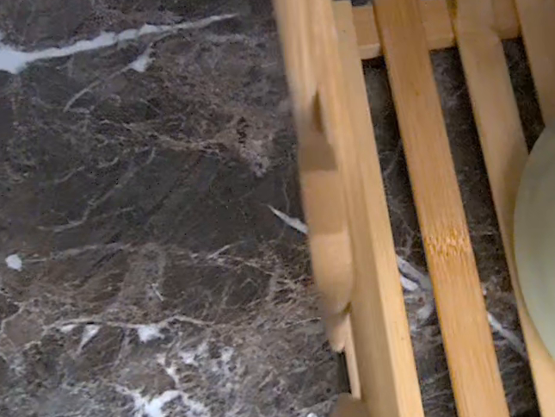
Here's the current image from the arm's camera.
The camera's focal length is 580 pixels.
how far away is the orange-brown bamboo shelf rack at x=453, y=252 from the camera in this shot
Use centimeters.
22.4
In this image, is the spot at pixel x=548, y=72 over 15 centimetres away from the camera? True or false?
true
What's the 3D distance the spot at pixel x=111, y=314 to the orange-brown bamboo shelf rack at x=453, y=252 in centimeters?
14.2
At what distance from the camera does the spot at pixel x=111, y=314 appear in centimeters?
25.6
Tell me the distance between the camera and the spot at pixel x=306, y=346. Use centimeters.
24.2
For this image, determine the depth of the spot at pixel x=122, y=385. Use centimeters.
24.8
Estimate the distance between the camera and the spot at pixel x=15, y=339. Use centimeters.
25.8
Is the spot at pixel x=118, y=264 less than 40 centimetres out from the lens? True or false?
true
